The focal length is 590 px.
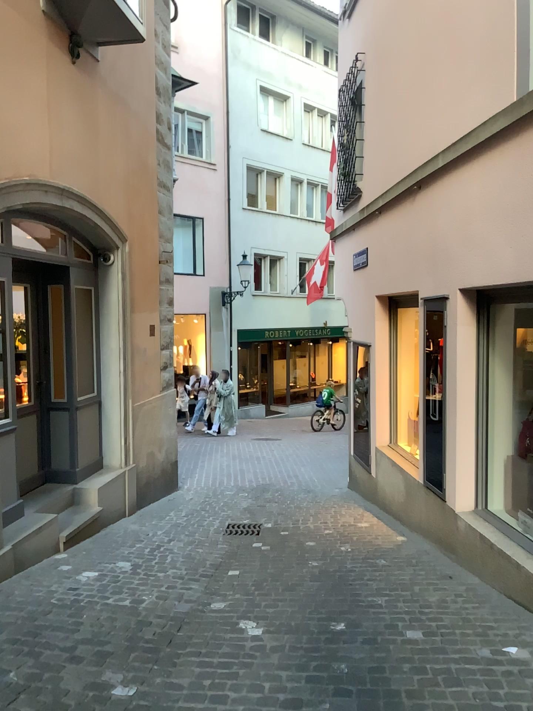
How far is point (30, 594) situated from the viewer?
12.6 feet

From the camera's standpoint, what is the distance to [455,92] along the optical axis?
14.7 ft

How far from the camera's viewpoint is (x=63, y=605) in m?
3.67

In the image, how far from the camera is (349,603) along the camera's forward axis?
12.3 ft

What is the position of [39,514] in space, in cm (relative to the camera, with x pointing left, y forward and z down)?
(185, 482, 136)

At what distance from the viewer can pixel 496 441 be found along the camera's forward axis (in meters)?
4.58

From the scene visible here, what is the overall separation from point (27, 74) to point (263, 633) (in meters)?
4.19

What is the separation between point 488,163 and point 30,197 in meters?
3.27

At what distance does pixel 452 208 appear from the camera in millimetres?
4543

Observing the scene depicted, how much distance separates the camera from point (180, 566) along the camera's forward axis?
4508 mm

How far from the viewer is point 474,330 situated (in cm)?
462

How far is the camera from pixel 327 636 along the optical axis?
326 cm

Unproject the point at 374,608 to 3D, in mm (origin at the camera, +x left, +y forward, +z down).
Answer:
(-675, 3635, 1607)

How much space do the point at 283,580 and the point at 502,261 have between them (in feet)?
8.71

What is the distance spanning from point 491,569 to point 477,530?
0.30 metres

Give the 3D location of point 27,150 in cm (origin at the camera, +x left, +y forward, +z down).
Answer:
(176, 436, -146)

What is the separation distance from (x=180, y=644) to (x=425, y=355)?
2.98 meters
